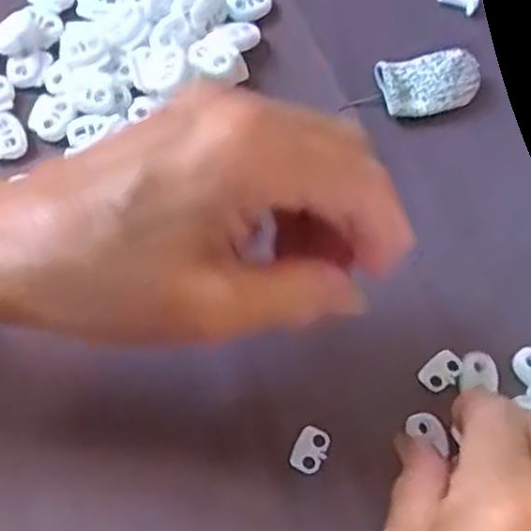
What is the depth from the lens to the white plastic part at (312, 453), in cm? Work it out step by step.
Opposite edges: (321, 429), (299, 472)
True span across the line of sight ≈ 2.0 cm
Apparent span = √((321 − 299)² + (472 − 429)²) = 48 px
Focal length ≈ 710 px
Depth = focal length × true span ÷ apparent span = 710 × 2.0 ÷ 48 = 29.6 cm
